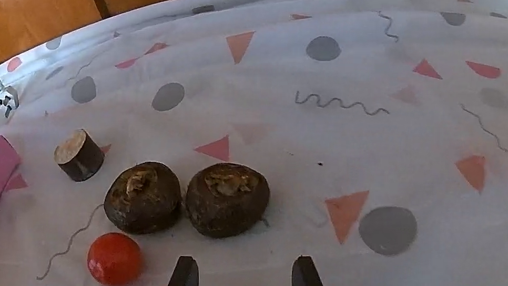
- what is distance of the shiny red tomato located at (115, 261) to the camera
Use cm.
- 14.6 cm.
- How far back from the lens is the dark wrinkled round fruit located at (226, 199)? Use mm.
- 160 mm.
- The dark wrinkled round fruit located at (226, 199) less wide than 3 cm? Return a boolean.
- False
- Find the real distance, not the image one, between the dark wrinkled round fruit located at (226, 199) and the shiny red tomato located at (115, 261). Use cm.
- 6.3 cm.
